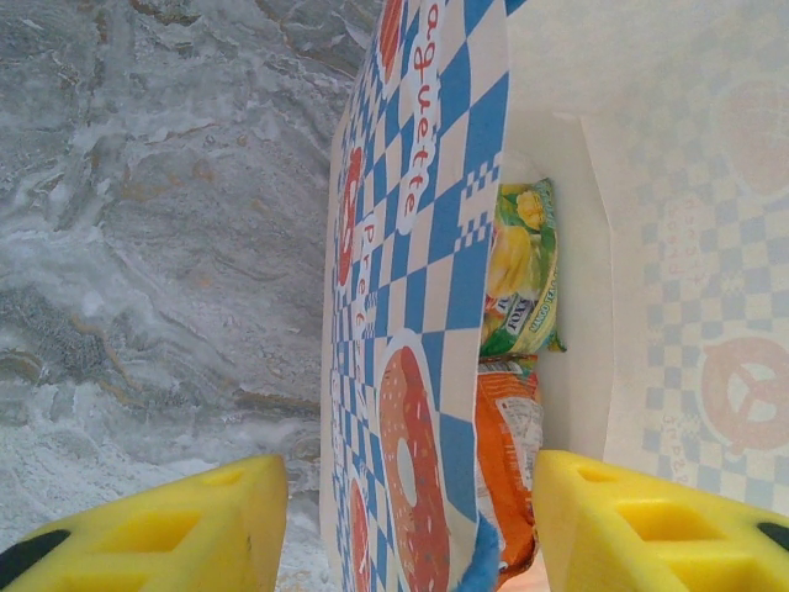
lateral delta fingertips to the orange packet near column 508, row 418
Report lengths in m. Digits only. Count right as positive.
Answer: 0.064
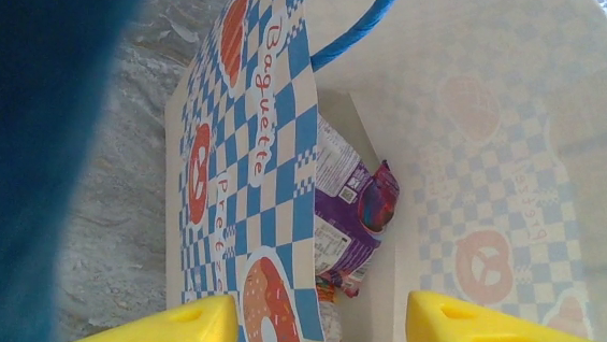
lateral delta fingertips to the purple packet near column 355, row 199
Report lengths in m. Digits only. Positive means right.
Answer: 0.029
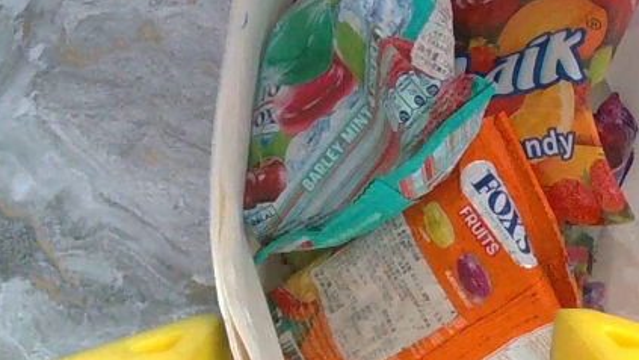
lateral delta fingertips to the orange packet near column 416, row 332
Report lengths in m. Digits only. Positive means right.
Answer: 0.011
